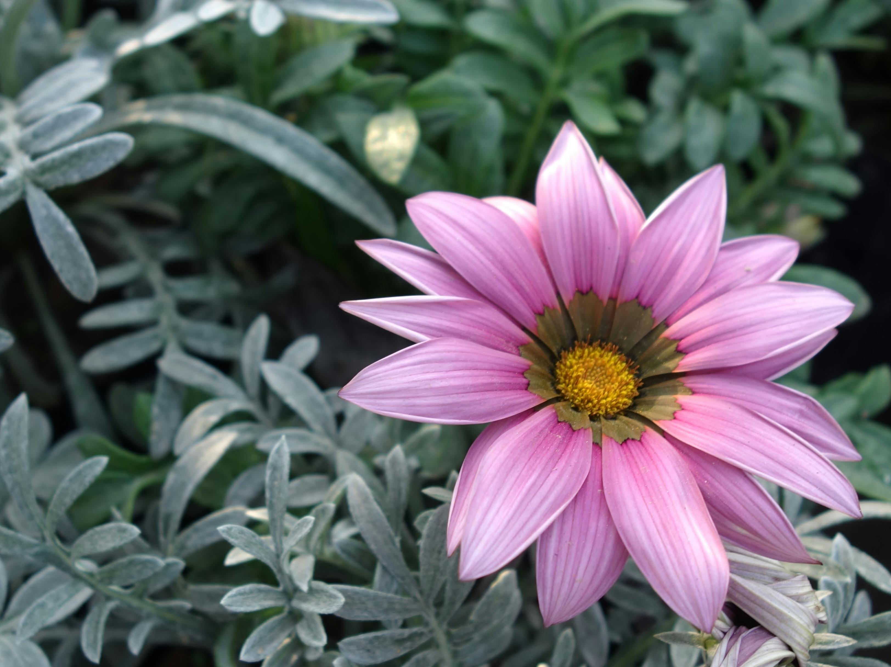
**Question:** Tell me the distance from the viewpoint to the gazania bloom. In inches, please. Answer in JSON.
**Answer:** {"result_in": 7.3}

**Question:** which is nearer, the pink petal at (x=665, y=526) or the green leaf at (x=265, y=147)
Answer in JSON.
**Answer:** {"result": "pink petal"}

**Question:** Which has the lower depth value, the green stem at (x=539, y=119) or the yellow disc floret? Answer in JSON.
**Answer:** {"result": "yellow disc floret"}

**Question:** what is distance of pixel (x=469, y=373) to the camera
In inches, please. Answer in JSON.
**Answer:** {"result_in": 6.6}

